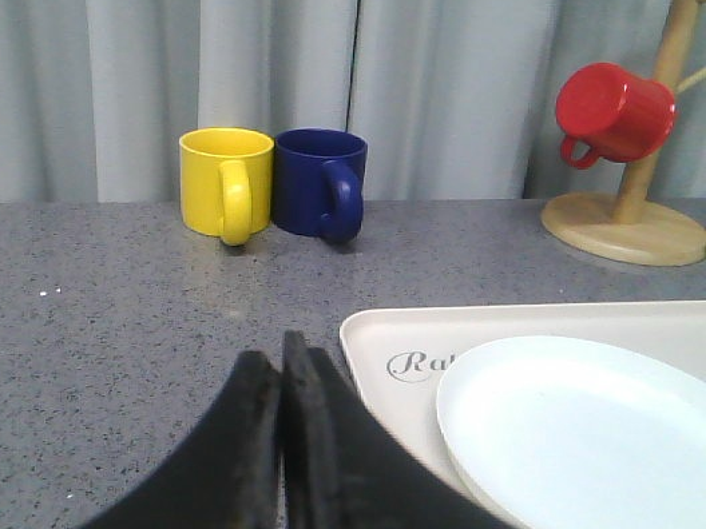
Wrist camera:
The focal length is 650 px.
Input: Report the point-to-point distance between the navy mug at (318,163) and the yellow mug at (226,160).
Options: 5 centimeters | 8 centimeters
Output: 8 centimeters
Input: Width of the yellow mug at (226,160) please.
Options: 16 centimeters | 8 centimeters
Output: 8 centimeters
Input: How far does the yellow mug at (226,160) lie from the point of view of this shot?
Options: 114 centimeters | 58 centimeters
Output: 58 centimeters
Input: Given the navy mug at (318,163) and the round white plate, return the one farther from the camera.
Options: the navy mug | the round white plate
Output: the navy mug
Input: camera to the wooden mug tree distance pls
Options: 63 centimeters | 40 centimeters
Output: 63 centimeters
